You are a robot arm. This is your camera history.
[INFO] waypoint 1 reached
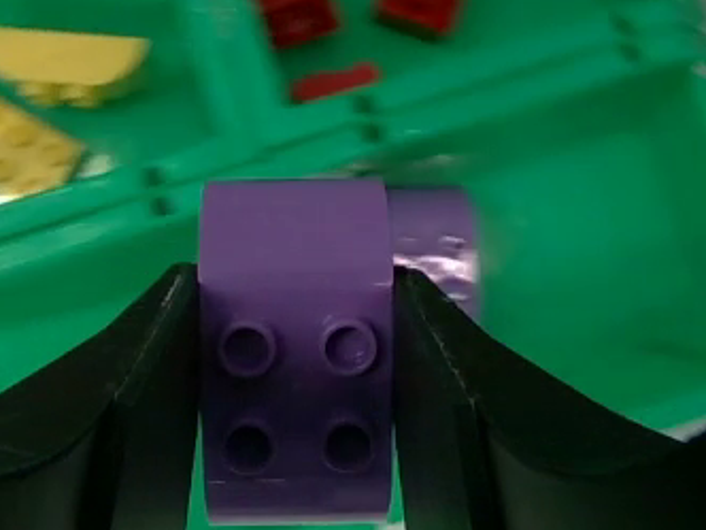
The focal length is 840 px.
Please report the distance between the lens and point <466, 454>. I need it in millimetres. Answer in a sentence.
It's 75 mm away.
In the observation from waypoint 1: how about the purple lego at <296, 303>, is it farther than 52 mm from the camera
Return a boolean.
true
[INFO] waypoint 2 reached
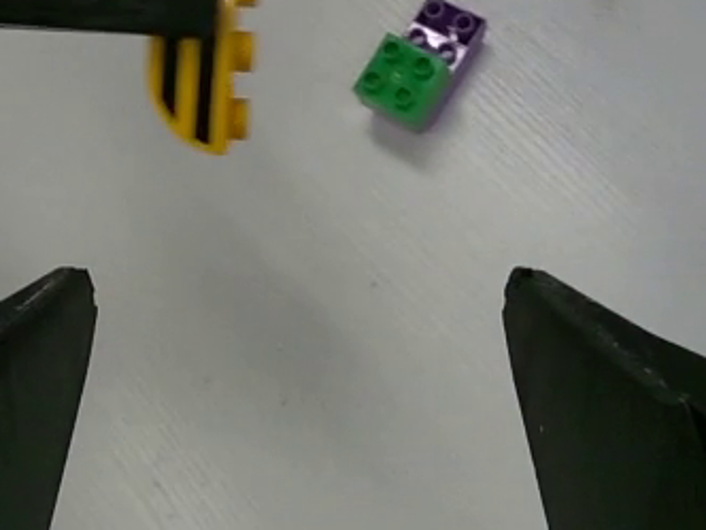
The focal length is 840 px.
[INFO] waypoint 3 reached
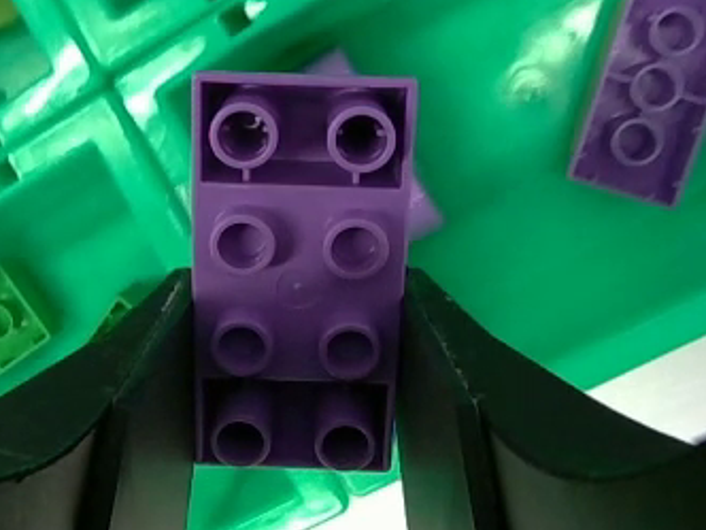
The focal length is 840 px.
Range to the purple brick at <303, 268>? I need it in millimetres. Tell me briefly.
Estimated at 125 mm.
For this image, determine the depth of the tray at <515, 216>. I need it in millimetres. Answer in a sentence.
It's about 262 mm away.
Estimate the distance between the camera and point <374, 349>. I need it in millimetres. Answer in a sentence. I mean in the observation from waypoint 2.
It's 389 mm away.
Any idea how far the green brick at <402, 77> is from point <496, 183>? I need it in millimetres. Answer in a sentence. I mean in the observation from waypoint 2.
It's about 66 mm.
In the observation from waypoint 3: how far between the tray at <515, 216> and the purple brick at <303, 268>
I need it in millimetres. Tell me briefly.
About 150 mm.
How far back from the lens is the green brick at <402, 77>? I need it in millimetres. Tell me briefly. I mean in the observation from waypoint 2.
Roughly 366 mm from the viewpoint.
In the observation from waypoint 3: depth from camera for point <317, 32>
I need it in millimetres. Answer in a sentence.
The camera is 216 mm from point <317, 32>.
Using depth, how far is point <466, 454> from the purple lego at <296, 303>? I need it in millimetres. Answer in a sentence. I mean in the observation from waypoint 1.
It comes to 58 mm.
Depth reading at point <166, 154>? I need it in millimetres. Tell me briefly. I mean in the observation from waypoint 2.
Roughly 425 mm.
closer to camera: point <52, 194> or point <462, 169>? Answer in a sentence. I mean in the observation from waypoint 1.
It looks like point <52, 194> is nearer.
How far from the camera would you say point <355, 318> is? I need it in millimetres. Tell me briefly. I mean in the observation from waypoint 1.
Close to 131 mm.
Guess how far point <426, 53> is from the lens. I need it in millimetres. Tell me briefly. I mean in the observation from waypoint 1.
Approximately 337 mm.
